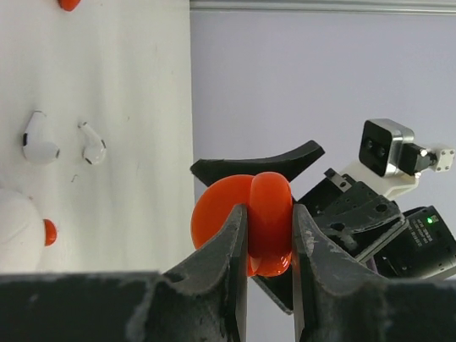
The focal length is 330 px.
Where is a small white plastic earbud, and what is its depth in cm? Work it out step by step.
Position in the image: (40, 151)
Edge pixels: (29, 122), (46, 163)
Apparent size = √((46 - 29)² + (163 - 122)²) = 44 px
Physical size ≈ 2.5 cm
Depth = focal length · physical size / apparent size = 330 · 2.5 / 44 = 18.8 cm
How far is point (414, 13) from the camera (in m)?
0.817
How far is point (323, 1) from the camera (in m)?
0.782
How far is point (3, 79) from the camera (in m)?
0.167
